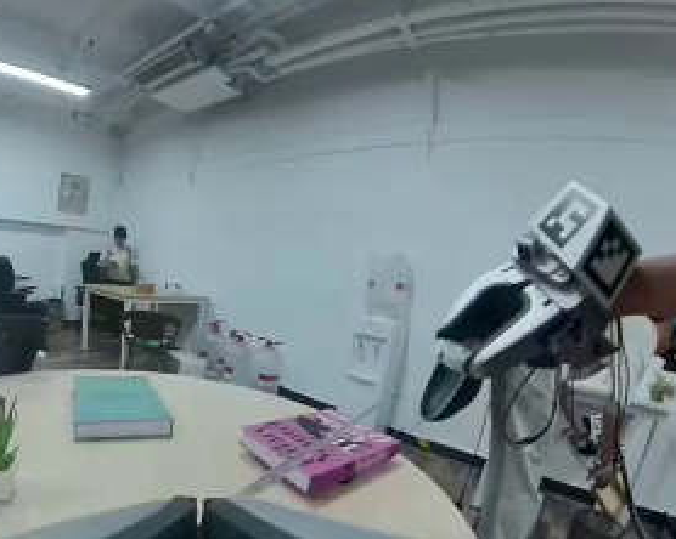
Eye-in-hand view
**Which would the camera see as farther away: the spot at pixel (290, 13) or the spot at pixel (278, 95)?**
the spot at pixel (278, 95)

**what is distance between the spot at pixel (278, 95) and the spot at pixel (290, 13)
[meters]**
0.88 meters

**I need the actual distance from the spot at pixel (300, 392) to the spot at pixel (195, 285), not the on-screen one. [meters]**
1.69 meters

**Give me the range from the camera to the spot at pixel (23, 418). [meters]**
0.44 meters

**Camera-to-spot at pixel (176, 139) range? [meters]**
4.24 meters

**If you measured from the camera, would the spot at pixel (195, 285) or the spot at pixel (300, 392) be closer?**
the spot at pixel (300, 392)

